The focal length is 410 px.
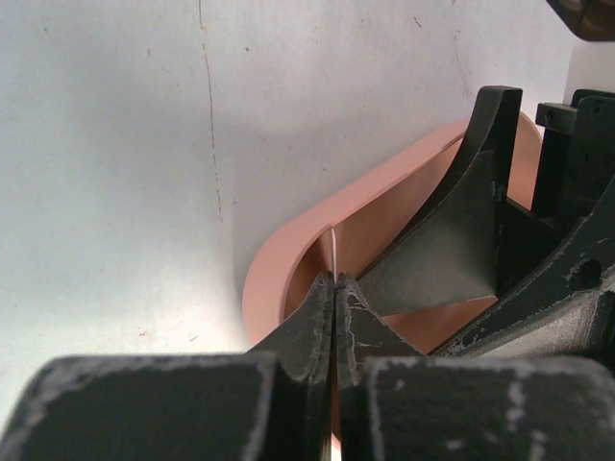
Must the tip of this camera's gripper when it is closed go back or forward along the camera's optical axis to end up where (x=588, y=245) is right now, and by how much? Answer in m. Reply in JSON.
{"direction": "back", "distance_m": 0.047}

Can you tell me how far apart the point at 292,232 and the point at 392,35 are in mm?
122

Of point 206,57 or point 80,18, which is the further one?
point 206,57

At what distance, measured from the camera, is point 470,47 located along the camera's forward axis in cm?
24.5

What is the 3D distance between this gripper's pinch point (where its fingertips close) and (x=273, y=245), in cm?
3.0

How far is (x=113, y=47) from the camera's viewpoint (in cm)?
14.1

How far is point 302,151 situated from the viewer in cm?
18.6

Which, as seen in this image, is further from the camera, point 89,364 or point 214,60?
point 214,60

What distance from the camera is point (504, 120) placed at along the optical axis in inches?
6.46

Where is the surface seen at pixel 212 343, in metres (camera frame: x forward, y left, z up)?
(0.172, 0.038, -0.046)

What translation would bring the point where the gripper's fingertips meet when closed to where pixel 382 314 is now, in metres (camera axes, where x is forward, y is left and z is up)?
(0.043, -0.025, -0.021)

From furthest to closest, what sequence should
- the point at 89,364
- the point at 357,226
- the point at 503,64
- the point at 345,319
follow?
the point at 503,64 > the point at 357,226 > the point at 345,319 > the point at 89,364

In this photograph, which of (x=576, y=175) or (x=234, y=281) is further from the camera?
(x=234, y=281)

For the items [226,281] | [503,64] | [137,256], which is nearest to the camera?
[137,256]

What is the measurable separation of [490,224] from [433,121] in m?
0.081

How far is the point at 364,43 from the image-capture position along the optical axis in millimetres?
199

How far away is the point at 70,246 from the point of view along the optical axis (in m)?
0.140

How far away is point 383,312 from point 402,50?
13.6 cm

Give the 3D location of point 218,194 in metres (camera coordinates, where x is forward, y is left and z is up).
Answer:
(0.167, 0.035, 0.014)

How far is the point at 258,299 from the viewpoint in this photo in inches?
5.73

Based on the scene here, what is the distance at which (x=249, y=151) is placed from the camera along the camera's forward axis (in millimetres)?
172

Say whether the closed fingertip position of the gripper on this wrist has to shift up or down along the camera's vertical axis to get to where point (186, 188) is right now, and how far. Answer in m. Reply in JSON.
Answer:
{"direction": "up", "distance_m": 0.034}

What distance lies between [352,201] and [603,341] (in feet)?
0.323

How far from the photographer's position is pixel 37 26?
0.425 ft

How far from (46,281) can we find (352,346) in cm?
10.8

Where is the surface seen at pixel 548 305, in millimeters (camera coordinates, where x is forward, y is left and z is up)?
(106, -65, -20)

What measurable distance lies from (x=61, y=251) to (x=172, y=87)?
6.7 cm
